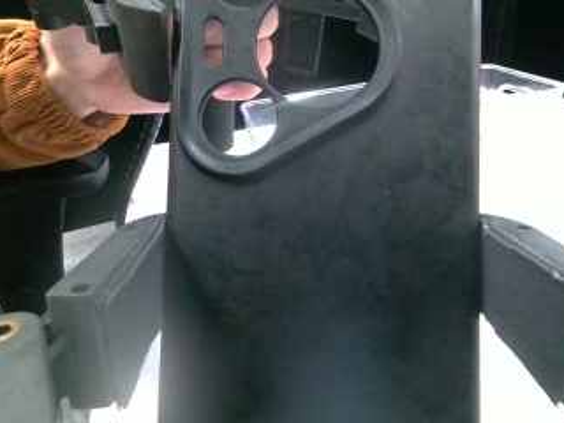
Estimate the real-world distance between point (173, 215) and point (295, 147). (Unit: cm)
about 3.0 centimetres
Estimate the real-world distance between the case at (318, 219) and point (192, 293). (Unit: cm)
about 3.2 centimetres
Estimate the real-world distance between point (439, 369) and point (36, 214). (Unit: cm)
about 42.6 centimetres
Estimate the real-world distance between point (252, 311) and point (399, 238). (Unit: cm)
about 3.5 centimetres
